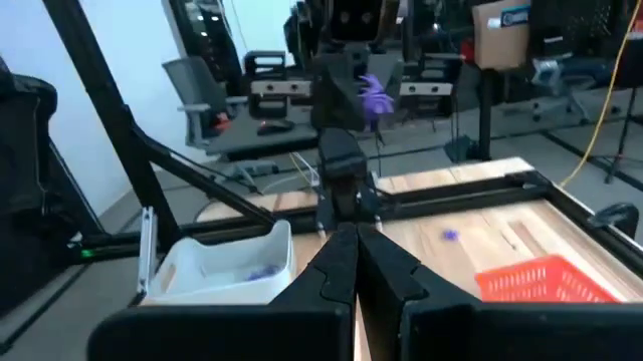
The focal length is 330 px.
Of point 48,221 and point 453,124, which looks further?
point 453,124

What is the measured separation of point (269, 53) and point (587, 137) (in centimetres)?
315.9

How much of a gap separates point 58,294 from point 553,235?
100.37 inches

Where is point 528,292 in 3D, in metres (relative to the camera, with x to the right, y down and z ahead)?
(0.250, 0.140, 0.401)

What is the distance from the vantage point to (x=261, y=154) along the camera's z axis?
3.383ft

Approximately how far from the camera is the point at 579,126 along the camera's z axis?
2.801 metres

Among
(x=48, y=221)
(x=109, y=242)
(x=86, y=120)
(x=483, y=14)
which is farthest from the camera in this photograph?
(x=86, y=120)

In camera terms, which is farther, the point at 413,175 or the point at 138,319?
the point at 413,175

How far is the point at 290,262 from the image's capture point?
466mm

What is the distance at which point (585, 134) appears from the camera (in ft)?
8.680

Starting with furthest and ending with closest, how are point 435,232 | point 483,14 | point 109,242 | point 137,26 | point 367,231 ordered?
point 137,26
point 483,14
point 109,242
point 435,232
point 367,231

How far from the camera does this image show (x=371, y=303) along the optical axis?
3.19 inches

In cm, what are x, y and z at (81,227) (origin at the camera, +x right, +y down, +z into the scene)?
(-53.8, 10.3, 70.5)

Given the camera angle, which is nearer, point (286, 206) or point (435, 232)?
point (435, 232)

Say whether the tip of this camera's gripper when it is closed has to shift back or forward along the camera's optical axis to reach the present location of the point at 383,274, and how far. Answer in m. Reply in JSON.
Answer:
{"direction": "back", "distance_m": 0.039}

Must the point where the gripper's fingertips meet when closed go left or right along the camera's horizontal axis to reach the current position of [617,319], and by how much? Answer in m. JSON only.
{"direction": "right", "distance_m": 0.020}

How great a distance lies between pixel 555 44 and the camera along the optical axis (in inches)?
71.95

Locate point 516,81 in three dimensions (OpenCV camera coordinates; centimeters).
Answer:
(196.5, -102.3, 335.0)

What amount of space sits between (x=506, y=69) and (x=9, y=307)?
325.5 cm

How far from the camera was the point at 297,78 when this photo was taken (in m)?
0.279

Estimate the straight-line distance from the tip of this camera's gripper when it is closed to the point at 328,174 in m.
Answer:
0.459

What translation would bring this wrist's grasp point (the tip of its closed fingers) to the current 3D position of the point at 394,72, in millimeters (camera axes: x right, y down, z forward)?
(45, -108, 161)

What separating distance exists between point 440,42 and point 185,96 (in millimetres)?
2502

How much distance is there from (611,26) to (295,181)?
2291mm

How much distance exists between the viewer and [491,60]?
2021 millimetres

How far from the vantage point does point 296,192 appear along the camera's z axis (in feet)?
2.625

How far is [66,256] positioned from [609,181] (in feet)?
8.832
